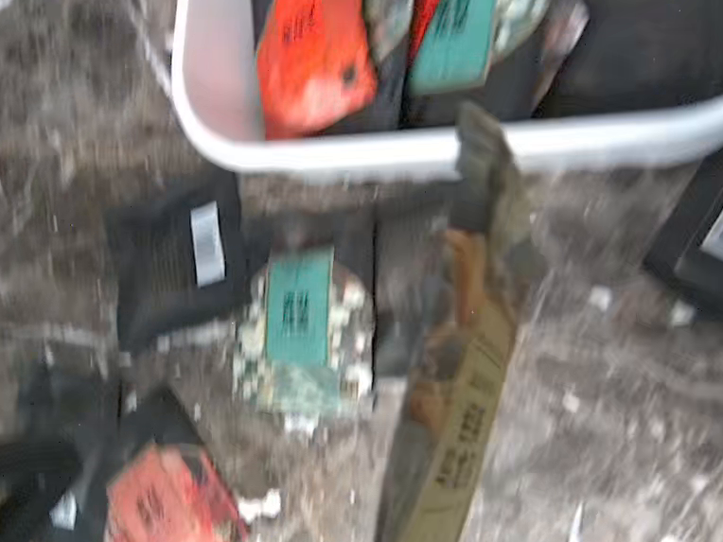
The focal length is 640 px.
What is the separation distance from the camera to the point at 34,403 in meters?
0.364

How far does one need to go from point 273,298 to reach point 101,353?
11.8 cm

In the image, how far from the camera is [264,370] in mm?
307

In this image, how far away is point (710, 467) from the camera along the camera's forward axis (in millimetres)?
229

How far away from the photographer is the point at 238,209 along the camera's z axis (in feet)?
1.078

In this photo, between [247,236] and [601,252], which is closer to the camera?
[601,252]

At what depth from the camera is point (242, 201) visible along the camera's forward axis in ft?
1.080

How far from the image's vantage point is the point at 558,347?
256mm

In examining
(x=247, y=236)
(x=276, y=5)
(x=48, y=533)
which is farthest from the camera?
(x=48, y=533)

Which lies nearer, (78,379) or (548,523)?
(548,523)

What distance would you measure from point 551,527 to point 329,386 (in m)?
0.106

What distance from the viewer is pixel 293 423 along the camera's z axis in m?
0.299

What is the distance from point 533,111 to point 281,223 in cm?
13.1

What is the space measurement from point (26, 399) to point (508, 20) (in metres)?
0.322

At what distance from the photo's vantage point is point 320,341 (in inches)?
11.54

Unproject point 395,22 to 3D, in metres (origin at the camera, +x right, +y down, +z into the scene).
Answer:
(0.013, -0.089, 0.245)

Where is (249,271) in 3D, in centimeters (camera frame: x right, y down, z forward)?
(-5.6, 0.1, 31.9)

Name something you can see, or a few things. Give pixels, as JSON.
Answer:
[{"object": "yellowish tea bag", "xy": [459, 375]}]
